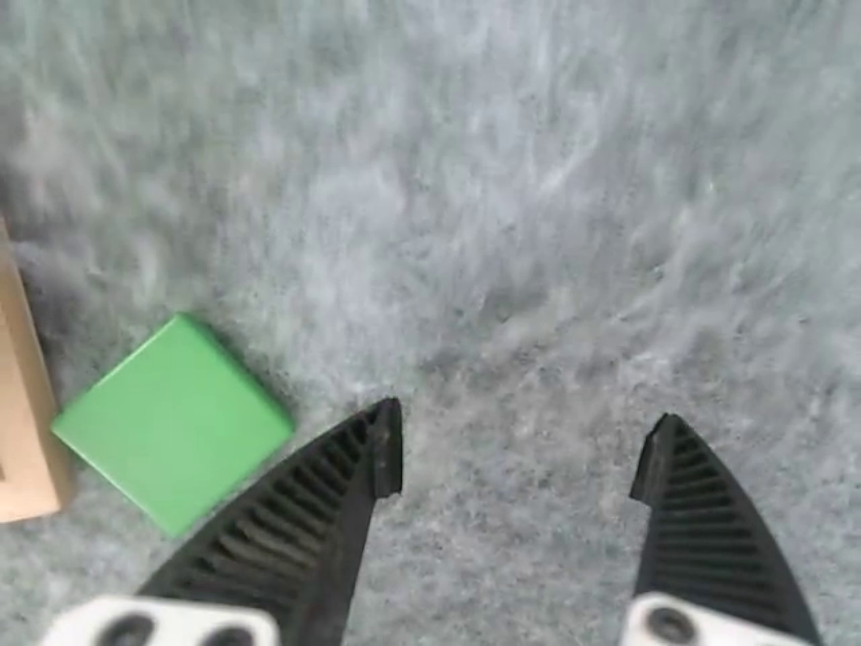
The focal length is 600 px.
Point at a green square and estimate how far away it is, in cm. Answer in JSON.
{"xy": [178, 424], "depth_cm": 13.0}
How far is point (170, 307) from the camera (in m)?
0.13
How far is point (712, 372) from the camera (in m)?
0.14
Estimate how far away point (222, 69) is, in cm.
12.7
